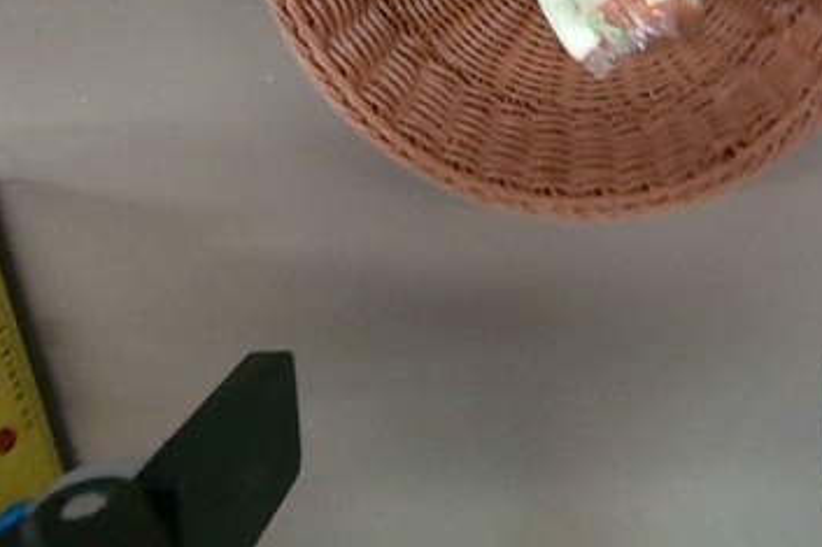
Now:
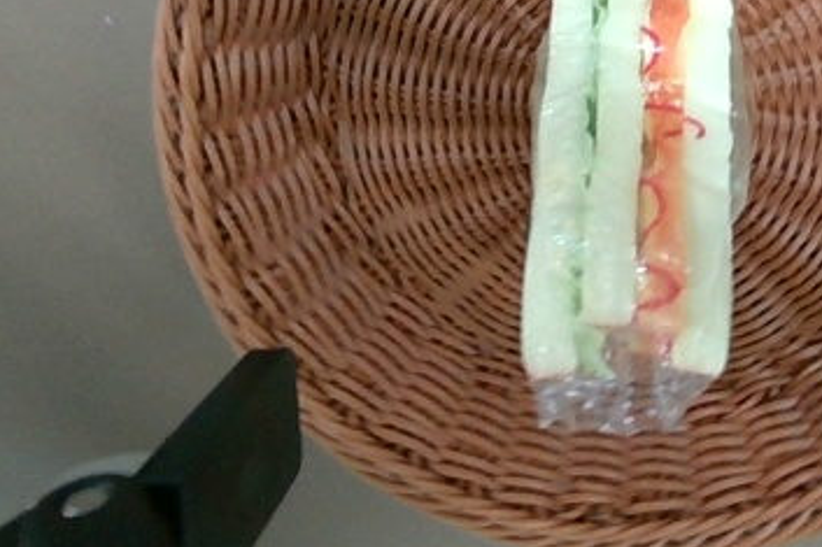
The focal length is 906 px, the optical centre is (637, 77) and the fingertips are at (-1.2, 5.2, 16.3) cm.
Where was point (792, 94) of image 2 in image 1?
out of view
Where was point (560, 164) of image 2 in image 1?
out of view
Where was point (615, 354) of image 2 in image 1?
[614, 17]
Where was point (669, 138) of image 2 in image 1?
out of view
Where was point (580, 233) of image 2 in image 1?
out of view
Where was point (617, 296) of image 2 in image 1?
out of view
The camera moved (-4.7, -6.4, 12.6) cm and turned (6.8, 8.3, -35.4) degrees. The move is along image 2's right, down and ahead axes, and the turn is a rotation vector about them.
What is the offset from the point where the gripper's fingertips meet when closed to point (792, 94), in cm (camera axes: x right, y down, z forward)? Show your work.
Match in image 1: out of view, so can't triangulate
Estimated depth ≈ 30.0 cm
Right of the camera = (x - centre x) * depth / focal length = (792 - 637) * 30.0 / 906 = 5.1 cm
Down from the camera = (y - centre y) * depth / focal length = (94 - 77) * 30.0 / 906 = 0.6 cm
From the fingertips = (right, down, depth) - fingertips = (5.1, 0.6, 30.0) - (-1.2, 5.2, 16.3) = (6.3, -4.6, 13.7) cm
If I closed now, would that point be between the fingertips? no
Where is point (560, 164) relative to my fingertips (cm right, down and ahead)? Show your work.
Match in image 1: out of view, so can't triangulate
Estimated depth ≈ 22.7 cm
Right of the camera = (x - centre x) * depth / focal length = (560 - 637) * 22.7 / 906 = -1.9 cm
Down from the camera = (y - centre y) * depth / focal length = (164 - 77) * 22.7 / 906 = 2.2 cm
From the fingertips = (right, down, depth) - fingertips = (-1.9, 2.2, 22.7) - (-1.2, 5.2, 16.3) = (-0.7, -3.0, 6.4) cm
If I closed now, would that point be between the fingertips? no
